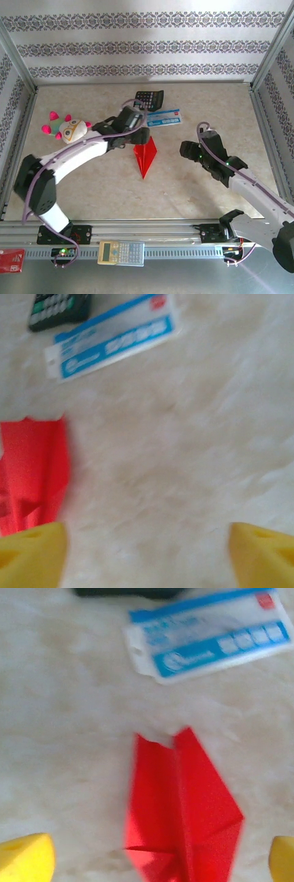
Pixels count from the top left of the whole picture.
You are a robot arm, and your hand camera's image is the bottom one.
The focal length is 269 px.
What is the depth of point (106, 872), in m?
0.225
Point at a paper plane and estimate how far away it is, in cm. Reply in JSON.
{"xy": [181, 817], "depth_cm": 21.8}
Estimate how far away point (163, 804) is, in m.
0.225
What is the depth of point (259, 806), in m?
0.255
